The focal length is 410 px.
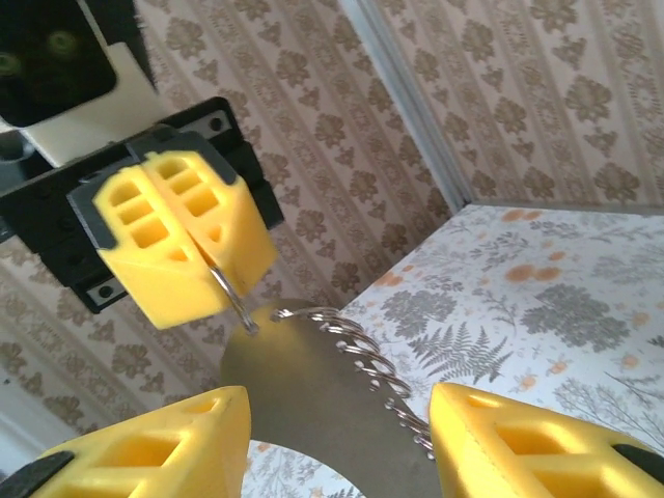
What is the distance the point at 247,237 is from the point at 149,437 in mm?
70

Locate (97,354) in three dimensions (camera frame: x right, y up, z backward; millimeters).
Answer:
(-425, -189, -716)

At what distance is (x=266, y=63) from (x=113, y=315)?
1.770 feet

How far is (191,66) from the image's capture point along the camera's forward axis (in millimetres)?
714

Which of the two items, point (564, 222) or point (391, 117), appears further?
point (391, 117)

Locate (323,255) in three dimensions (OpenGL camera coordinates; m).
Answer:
(-0.025, -0.015, -0.852)

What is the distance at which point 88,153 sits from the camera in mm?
163

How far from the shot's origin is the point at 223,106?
185 mm

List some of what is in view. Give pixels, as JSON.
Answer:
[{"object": "flat brownish-grey keyring", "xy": [311, 399]}]

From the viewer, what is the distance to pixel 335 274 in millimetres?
868

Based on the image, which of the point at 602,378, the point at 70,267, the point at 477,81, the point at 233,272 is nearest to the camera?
the point at 233,272

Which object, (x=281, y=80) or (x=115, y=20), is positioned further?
(x=281, y=80)

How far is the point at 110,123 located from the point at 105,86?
1.6cm

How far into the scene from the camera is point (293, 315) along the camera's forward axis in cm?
13.6

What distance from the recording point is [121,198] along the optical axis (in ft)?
0.462

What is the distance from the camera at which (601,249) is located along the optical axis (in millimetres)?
535

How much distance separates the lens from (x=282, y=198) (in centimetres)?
80.4
